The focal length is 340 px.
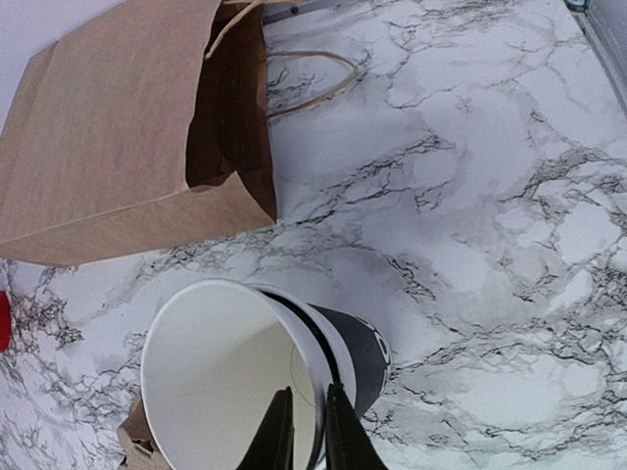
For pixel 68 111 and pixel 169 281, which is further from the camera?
pixel 169 281

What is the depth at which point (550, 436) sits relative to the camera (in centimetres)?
16.1

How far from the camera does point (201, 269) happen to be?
275 mm

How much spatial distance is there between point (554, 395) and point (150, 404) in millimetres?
243

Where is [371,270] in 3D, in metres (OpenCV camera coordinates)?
(0.045, 0.026, 0.229)

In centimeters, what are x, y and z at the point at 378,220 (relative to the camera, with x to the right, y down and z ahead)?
(5.1, -0.8, 23.5)

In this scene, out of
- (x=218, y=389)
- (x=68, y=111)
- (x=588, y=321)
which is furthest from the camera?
(x=68, y=111)

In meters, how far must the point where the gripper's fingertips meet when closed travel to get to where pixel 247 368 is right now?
0.071

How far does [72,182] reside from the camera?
18.7 centimetres

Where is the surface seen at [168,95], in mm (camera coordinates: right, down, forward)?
(-81, -80, 176)

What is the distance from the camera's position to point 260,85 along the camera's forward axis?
288 mm

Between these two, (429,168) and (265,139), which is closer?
(429,168)

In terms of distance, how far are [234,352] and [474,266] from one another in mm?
160

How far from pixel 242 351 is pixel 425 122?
204mm

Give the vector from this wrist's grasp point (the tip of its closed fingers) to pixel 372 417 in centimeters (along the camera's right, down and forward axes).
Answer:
(4.5, 7.6, 11.3)

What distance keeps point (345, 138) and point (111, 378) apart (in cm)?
32.4

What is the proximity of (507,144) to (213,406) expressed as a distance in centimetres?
25.3

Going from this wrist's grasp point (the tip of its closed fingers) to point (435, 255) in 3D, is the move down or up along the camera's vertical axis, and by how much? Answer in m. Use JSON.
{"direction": "up", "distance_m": 0.036}

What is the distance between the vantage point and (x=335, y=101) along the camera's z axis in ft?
0.875

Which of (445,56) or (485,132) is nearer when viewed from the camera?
(485,132)

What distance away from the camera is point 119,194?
169mm

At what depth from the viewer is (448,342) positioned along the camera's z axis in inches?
7.96

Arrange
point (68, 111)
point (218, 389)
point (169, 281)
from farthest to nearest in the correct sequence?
1. point (169, 281)
2. point (68, 111)
3. point (218, 389)

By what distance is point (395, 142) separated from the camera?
0.796ft

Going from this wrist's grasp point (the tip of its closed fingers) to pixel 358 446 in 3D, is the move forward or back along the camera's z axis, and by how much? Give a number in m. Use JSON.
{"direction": "back", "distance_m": 0.031}

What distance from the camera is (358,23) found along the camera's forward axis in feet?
0.911

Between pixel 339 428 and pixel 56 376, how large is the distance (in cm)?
43.2
